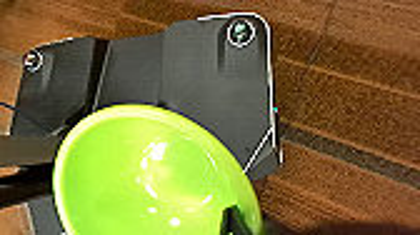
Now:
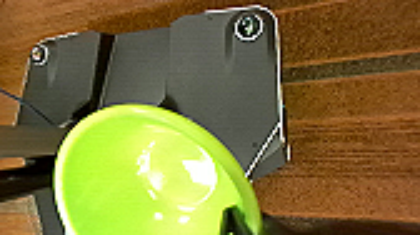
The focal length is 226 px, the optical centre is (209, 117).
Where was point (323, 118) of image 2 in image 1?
[305, 189]
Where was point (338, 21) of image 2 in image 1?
[365, 106]
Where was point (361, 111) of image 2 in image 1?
[342, 199]
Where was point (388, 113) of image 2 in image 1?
[366, 214]
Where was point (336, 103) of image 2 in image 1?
[323, 181]
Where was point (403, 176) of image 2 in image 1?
out of view
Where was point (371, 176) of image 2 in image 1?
out of view
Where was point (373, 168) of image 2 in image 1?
out of view
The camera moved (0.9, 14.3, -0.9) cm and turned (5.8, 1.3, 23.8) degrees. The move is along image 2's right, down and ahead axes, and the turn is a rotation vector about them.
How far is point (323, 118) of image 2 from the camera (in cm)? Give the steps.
Same point in image 1: (305, 189)
Lens distortion: small
Without the rotation = (305, 189) rotated by (-5.8, -1.3, -23.8) degrees = (328, 168)
Shift in y = 168 - 118 = 50 px
Pixels from centre = 168 - 117 = 51 px
Depth = (focal length * move down - pixels from centre * move ahead) / shift = (226 * 14.3 - 51 * (-0.9)) / 50 = (3231.8 - (-45.9)) / 50 = 3277.7 / 50 = 65.6 cm
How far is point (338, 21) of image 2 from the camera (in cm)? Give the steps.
Same point in image 1: (365, 106)
Lens distortion: small
Without the rotation = (365, 106) rotated by (-5.8, -1.3, -23.8) degrees = (343, 69)
Shift in y = 69 - 21 = 48 px
Pixels from centre = 69 - 117 = -48 px
Depth = (focal length * move down - pixels from centre * move ahead) / shift = (226 * 14.3 - (-48) * (-0.9)) / 48 = (3231.8 - 43.2) / 48 = 3188.6 / 48 = 66.4 cm
